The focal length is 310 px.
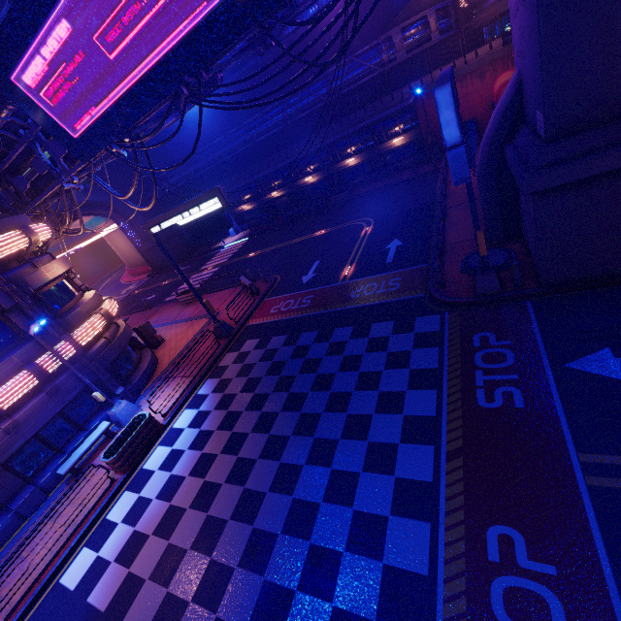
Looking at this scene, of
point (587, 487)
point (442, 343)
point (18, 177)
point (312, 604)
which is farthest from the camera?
point (18, 177)

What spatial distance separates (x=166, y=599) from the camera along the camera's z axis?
787 cm

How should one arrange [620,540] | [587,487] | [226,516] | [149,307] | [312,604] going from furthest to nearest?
[149,307] > [226,516] > [312,604] > [587,487] > [620,540]

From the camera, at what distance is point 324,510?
792cm

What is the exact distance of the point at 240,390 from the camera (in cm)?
1366

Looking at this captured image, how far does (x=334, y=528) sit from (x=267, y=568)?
185cm

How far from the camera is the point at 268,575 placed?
7.29m

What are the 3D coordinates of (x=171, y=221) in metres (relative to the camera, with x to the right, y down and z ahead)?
(-6.43, -4.10, 14.33)

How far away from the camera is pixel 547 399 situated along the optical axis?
7742 millimetres

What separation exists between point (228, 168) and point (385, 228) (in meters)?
25.1

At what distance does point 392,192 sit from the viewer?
2752 cm

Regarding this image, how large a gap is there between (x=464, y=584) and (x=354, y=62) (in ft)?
112

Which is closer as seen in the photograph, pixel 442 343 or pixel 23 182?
pixel 442 343

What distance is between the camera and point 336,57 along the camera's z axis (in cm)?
980

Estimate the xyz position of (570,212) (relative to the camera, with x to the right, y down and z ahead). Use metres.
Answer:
(7.49, -2.81, 8.96)

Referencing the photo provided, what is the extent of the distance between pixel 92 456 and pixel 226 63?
1729 cm

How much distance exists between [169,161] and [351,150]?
27.1m

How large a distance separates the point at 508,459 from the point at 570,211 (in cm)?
716

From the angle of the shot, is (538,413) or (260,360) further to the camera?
(260,360)

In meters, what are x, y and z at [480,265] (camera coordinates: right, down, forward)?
(6.15, -1.63, 11.21)

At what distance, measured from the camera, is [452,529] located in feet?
21.3

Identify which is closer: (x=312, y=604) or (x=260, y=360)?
(x=312, y=604)

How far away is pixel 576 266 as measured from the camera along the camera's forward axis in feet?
32.0
